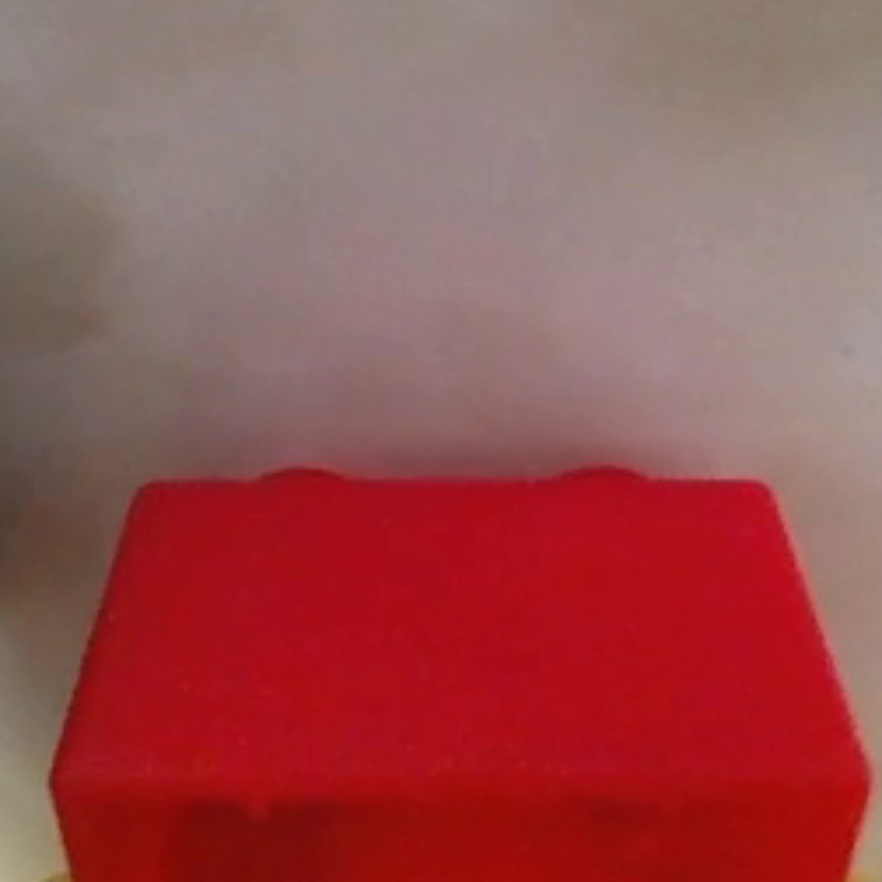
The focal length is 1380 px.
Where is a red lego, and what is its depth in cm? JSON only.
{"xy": [463, 785], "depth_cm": 5.3}
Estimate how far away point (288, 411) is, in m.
0.071
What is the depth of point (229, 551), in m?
0.064
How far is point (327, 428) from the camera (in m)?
0.072
